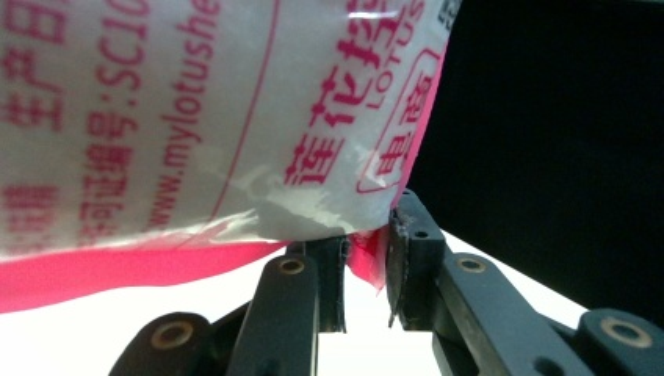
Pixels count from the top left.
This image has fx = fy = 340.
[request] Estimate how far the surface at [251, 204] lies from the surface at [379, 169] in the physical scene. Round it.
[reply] ~1 inch
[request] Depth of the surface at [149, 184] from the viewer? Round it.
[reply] ~2 inches
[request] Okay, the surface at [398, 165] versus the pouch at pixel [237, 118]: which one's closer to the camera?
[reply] the pouch at pixel [237, 118]
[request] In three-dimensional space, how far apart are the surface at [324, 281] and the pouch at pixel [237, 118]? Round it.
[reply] ~2 inches
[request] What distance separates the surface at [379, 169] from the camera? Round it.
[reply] ~3 inches
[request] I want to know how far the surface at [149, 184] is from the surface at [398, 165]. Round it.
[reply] ~2 inches
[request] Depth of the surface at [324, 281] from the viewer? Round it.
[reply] ~3 inches
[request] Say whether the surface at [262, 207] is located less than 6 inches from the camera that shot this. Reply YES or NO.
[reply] YES
